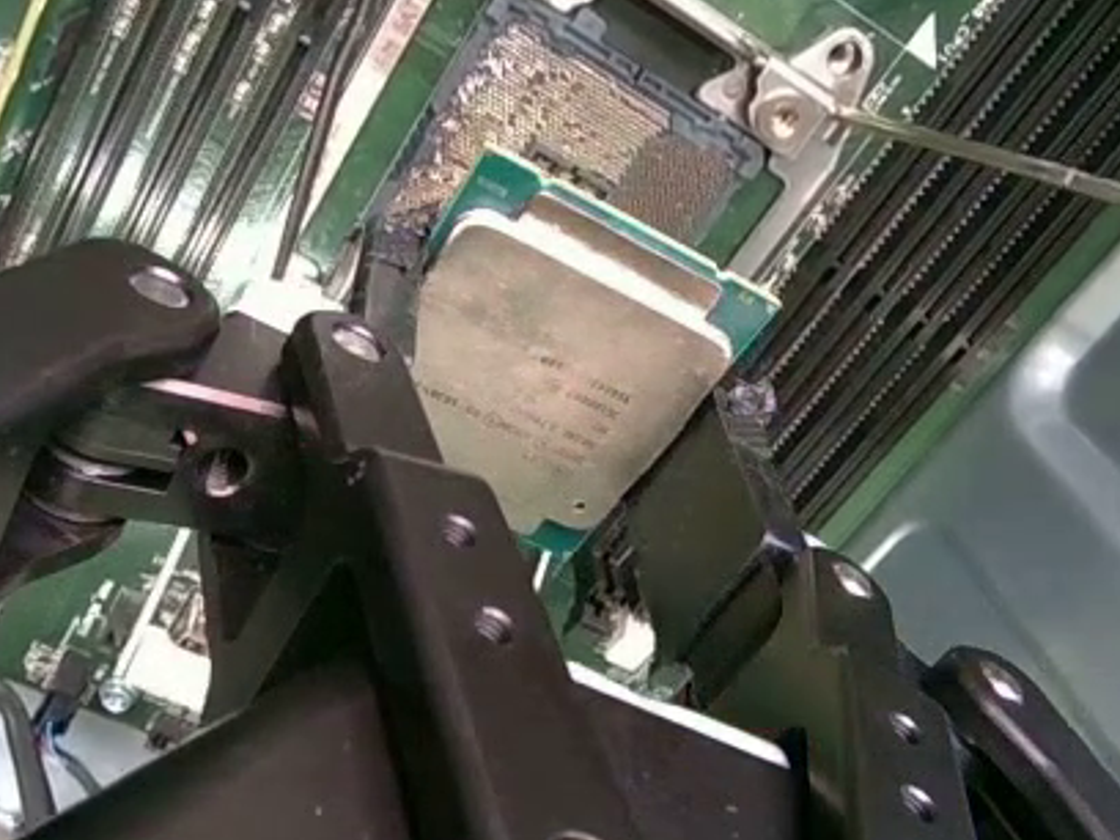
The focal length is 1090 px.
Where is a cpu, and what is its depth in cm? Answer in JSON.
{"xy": [572, 380], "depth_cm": 14.8}
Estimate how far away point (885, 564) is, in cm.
21.0
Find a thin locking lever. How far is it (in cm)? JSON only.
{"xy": [1025, 166], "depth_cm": 13.1}
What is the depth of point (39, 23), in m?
0.137
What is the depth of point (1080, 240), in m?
0.189
